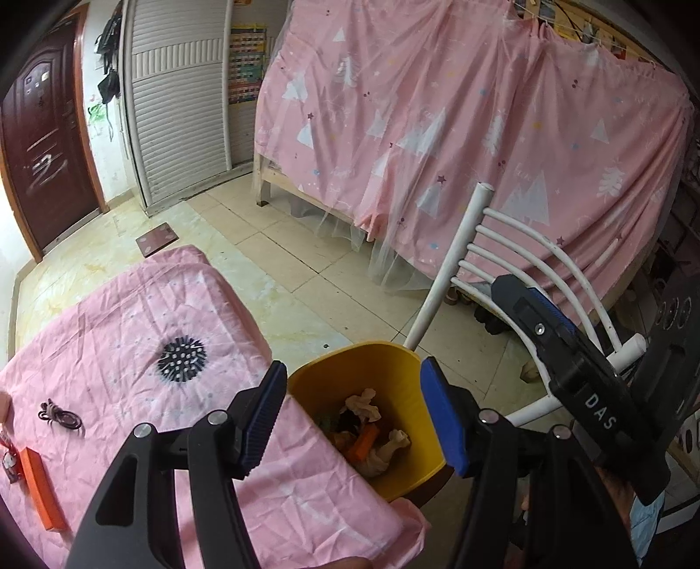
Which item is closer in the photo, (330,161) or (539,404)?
(539,404)

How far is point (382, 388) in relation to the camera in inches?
18.70

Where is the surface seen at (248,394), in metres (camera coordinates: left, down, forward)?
(0.038, 0.035, 0.089)

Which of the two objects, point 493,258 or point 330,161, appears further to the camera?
point 330,161

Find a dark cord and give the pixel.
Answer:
[59,416]

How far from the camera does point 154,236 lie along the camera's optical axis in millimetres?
1384

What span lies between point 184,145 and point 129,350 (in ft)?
6.326

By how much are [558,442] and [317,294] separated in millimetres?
1244

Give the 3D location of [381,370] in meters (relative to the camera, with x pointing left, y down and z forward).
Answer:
(-0.049, 0.122, 0.438)

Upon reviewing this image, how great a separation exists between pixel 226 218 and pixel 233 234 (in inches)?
8.00

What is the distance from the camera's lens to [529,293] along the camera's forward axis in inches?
4.46

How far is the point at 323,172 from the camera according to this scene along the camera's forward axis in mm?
1235

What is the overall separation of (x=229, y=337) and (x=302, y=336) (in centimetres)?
90.0

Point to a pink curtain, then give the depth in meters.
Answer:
[460,110], 0.773 meters

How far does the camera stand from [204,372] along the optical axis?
0.677 feet

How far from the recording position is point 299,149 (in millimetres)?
1230

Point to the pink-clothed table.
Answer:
(131, 315)

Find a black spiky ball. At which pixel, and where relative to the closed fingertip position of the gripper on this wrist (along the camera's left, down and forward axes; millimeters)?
(182, 359), offset (158, 22, 79)

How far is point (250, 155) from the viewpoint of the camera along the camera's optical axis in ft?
6.489

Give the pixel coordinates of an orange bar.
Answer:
(42, 490)

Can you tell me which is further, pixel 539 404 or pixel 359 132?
pixel 359 132

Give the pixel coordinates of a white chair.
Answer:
[495,263]

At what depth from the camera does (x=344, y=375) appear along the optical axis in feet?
1.375
